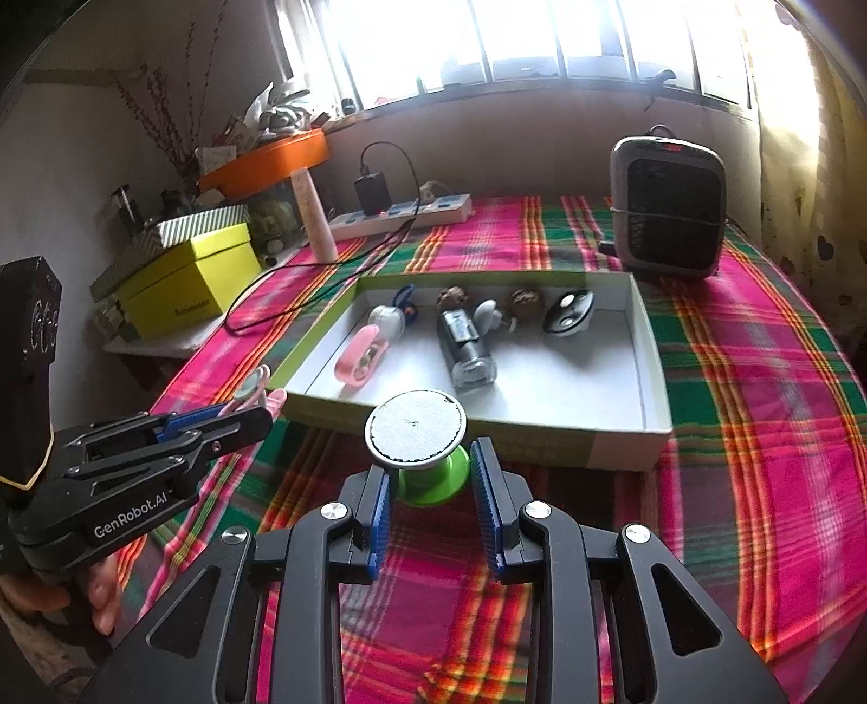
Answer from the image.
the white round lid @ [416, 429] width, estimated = 34 millimetres
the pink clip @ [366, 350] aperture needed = 26 millimetres
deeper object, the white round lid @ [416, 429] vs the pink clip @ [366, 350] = the pink clip
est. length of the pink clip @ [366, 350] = 48 millimetres
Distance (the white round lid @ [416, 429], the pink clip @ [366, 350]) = 137 millimetres
